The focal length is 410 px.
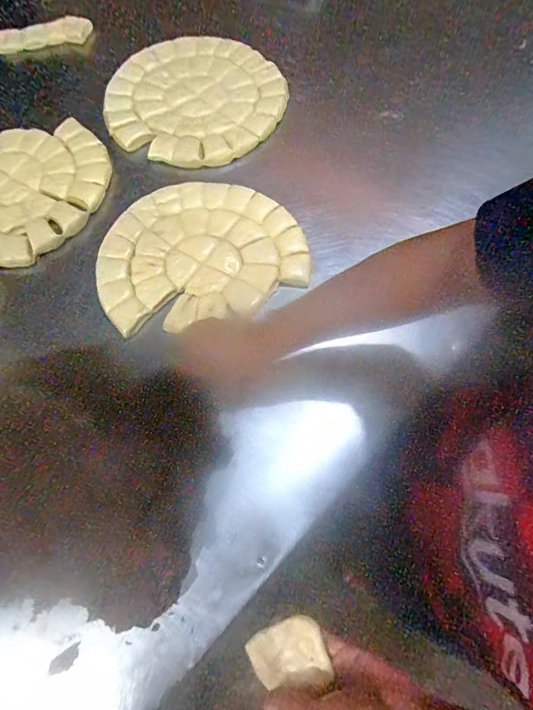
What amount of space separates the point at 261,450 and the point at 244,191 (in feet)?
1.42

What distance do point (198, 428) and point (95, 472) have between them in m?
0.14

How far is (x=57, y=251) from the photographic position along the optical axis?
2.208 ft

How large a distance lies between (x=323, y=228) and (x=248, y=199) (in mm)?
141

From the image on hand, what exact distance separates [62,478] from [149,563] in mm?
150

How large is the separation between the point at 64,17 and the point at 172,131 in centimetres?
43.5

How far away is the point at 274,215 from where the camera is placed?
2.208ft

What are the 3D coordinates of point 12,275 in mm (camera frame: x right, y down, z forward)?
(-405, -127, 647)

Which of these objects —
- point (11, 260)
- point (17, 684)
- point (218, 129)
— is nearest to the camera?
point (17, 684)

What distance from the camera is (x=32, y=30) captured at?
85.6 centimetres

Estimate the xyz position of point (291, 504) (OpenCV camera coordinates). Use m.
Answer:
(0.033, 0.201, 0.546)

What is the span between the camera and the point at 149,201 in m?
0.69

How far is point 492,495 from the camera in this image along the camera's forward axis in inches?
12.08

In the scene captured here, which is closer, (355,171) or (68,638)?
(68,638)

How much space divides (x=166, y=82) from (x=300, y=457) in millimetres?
752

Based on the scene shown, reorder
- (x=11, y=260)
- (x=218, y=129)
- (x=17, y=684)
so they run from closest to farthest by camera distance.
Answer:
(x=17, y=684), (x=11, y=260), (x=218, y=129)

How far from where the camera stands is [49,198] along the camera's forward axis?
69.0 cm

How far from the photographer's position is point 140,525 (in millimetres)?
512

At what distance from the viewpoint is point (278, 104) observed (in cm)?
75.8

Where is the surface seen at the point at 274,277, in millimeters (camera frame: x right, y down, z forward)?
(13, -120, 630)

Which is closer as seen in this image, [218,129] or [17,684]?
[17,684]

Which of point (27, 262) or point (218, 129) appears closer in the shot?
point (27, 262)

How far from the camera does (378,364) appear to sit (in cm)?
51.0
